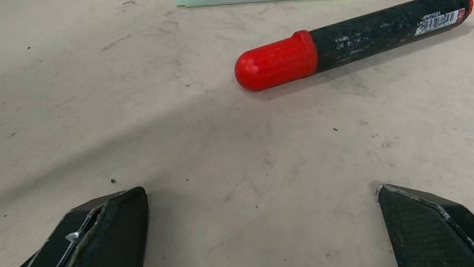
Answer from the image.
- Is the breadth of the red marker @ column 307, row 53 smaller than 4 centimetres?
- Yes
